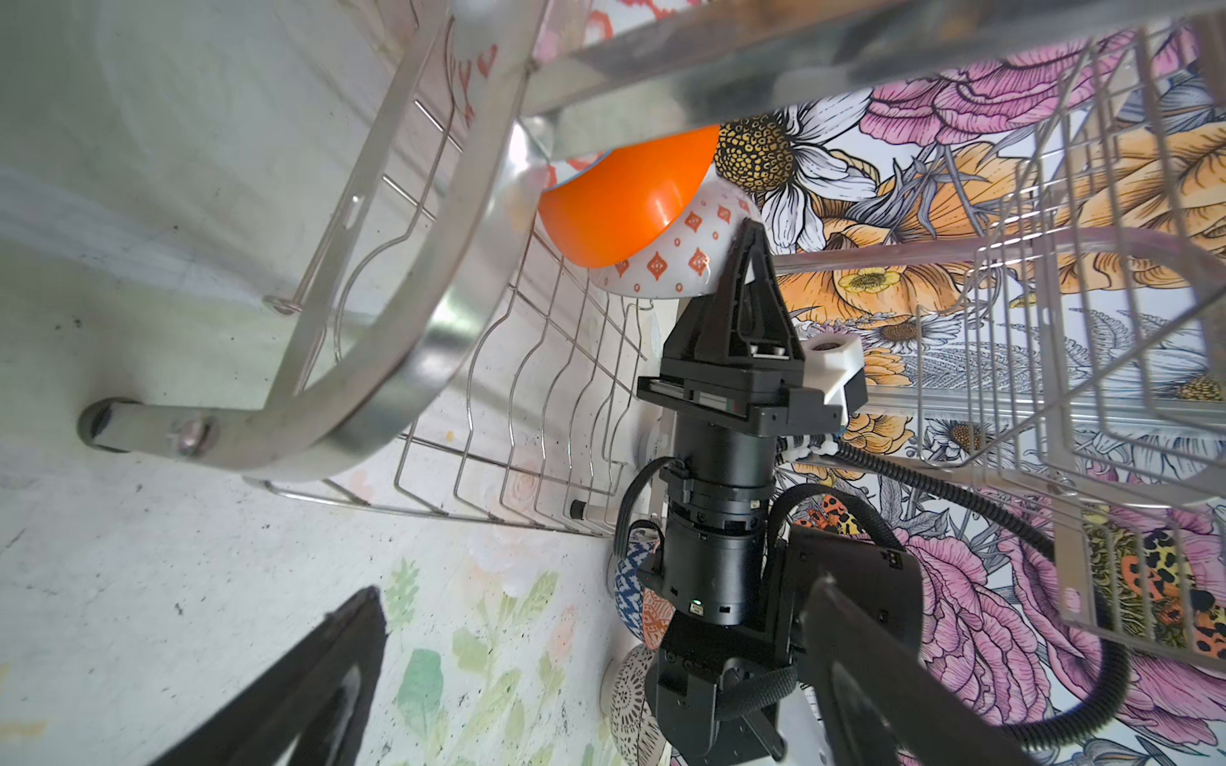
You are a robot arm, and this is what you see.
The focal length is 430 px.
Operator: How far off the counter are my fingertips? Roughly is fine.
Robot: 159 mm
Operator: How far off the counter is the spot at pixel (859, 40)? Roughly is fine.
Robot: 204 mm
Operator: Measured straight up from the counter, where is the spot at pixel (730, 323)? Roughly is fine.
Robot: 156 mm
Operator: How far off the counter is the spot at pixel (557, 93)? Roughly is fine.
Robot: 159 mm
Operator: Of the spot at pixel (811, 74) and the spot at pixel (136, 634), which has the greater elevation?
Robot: the spot at pixel (811, 74)
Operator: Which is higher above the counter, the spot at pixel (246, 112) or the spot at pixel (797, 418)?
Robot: the spot at pixel (797, 418)
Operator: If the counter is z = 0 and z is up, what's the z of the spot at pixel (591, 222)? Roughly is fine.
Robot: 93 mm
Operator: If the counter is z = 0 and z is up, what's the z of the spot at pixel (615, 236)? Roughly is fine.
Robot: 103 mm
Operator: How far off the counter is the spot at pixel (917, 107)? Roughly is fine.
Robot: 259 mm
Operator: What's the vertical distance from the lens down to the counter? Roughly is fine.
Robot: 202 mm
